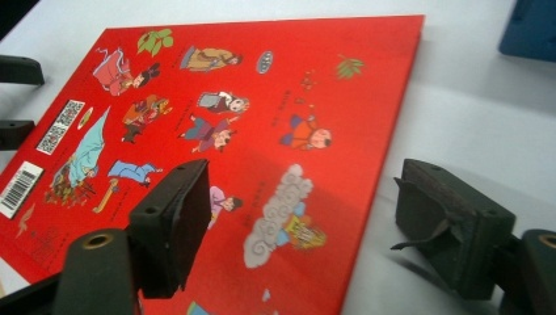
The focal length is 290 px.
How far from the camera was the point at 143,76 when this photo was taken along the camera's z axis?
19.5cm

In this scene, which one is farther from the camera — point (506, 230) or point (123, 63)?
point (123, 63)

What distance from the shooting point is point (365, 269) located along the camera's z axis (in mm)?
101

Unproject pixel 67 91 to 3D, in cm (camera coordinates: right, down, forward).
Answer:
(-17.0, -5.4, 22.9)

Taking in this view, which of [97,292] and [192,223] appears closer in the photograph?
[97,292]

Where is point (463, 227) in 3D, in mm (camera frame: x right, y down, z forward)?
(43, 16, 65)

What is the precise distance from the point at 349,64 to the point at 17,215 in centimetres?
22.3

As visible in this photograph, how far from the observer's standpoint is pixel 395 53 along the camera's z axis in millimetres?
124

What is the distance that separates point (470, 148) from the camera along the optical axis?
0.10 m

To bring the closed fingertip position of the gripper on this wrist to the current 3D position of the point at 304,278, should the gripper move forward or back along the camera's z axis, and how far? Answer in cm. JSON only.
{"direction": "back", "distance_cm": 2.4}

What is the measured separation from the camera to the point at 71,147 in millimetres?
193

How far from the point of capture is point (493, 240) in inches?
2.44

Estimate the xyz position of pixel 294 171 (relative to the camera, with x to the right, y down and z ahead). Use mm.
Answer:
(6, 5, 106)

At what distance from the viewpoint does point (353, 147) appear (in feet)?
0.33

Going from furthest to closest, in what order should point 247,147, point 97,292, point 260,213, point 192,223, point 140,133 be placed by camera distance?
point 140,133, point 247,147, point 260,213, point 192,223, point 97,292

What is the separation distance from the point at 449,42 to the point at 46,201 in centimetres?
24.2

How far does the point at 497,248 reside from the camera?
0.06 metres

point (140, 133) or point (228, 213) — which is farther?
point (140, 133)

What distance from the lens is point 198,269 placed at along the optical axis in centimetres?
10.3

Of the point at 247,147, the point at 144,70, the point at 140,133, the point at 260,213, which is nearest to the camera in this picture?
the point at 260,213

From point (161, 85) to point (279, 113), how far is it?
0.10m

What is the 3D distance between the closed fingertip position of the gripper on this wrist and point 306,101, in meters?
0.03

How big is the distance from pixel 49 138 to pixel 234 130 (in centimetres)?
16.4

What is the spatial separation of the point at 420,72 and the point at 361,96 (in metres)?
0.04

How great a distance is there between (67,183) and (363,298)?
0.18 metres

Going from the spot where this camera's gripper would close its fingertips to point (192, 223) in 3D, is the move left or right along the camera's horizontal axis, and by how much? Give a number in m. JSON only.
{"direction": "left", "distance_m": 0.033}

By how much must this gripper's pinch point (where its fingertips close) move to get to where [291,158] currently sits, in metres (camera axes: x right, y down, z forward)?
(-0.003, -0.006, -0.003)
